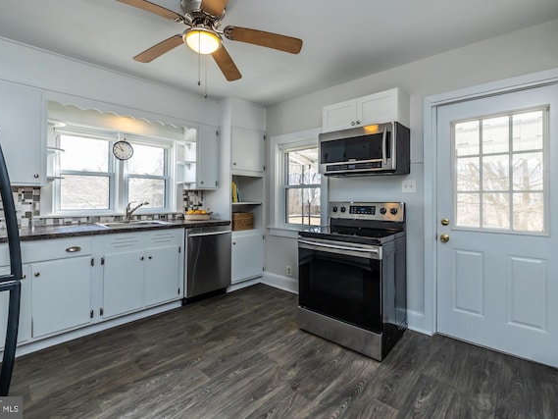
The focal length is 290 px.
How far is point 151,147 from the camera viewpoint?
359 centimetres

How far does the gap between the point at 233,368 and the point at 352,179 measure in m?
2.12

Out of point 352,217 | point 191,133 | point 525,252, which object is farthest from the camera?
point 191,133

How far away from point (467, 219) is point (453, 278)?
522 mm

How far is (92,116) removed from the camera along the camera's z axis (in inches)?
118

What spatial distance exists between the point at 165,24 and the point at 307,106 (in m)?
1.89

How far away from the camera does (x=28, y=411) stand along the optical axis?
157 centimetres

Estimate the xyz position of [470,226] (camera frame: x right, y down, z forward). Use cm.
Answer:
(161, 14, 248)

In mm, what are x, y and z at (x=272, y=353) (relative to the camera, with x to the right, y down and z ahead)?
(-58, 1128, 2248)

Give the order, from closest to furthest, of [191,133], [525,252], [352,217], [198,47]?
[198,47] < [525,252] < [352,217] < [191,133]

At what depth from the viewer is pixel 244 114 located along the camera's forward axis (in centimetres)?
376

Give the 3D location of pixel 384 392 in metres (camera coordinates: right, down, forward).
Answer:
(0.66, 1.15, 1.84)

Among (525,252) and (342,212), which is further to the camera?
(342,212)

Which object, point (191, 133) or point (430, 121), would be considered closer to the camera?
point (430, 121)

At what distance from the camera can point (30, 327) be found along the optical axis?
2.12 metres

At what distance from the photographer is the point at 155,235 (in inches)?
114

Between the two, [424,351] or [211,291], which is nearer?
[424,351]

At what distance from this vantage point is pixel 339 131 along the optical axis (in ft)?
8.94

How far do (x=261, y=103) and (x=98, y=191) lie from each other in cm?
228

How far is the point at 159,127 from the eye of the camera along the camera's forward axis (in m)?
3.52

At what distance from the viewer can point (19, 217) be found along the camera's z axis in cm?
254

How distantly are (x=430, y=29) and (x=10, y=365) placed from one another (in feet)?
10.6

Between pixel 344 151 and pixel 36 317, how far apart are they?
2881 millimetres
